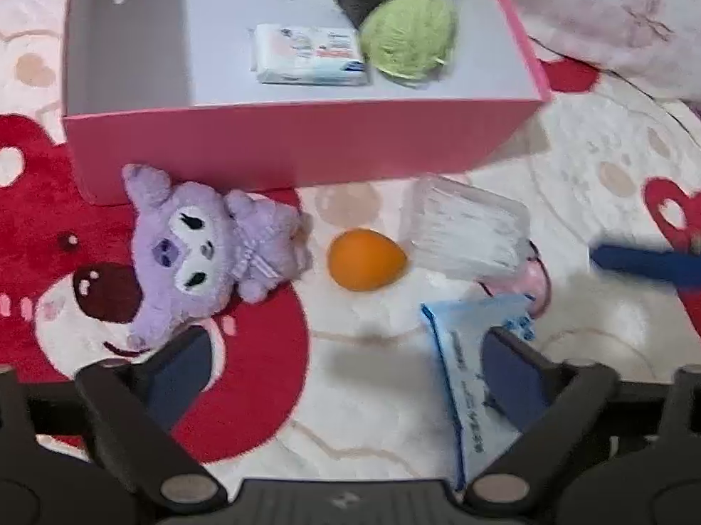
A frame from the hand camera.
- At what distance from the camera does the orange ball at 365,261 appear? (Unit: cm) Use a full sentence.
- The range from the camera to the orange ball at 365,261 is 32.7 centimetres.
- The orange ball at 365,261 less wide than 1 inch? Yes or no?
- no
